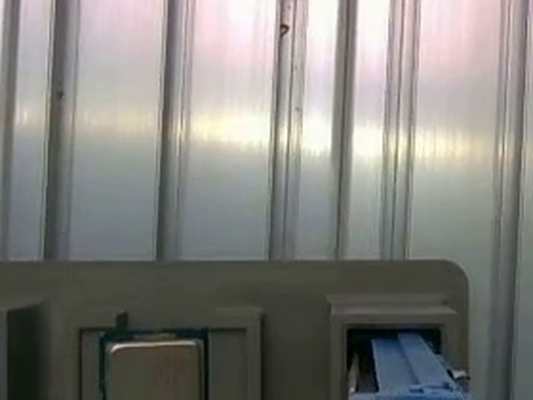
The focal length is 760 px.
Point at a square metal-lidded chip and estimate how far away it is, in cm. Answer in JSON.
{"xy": [153, 370], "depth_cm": 25.0}
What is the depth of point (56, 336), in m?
0.257
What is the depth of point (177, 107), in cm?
26.9
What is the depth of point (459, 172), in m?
0.269
